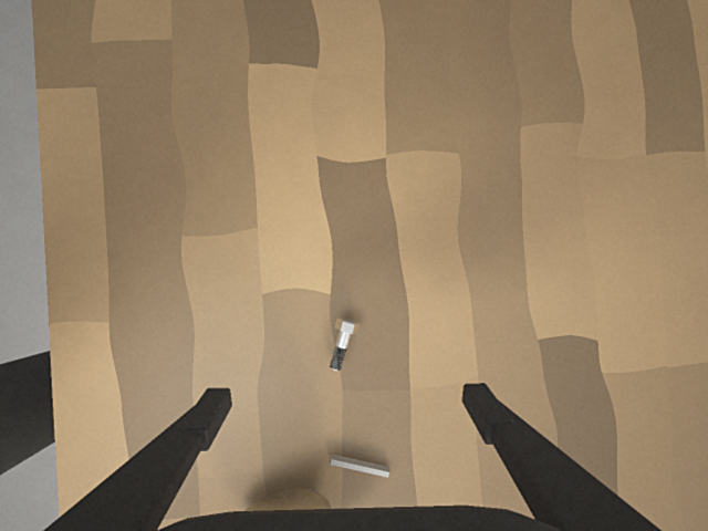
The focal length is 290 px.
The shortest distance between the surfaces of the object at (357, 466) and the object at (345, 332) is 3 in.
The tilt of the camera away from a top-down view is 4 deg.
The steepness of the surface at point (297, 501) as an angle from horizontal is 90 deg.
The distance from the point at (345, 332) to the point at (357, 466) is 4 in.
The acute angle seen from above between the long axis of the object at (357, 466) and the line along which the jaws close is 15 deg.
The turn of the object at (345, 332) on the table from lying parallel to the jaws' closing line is 73 deg.
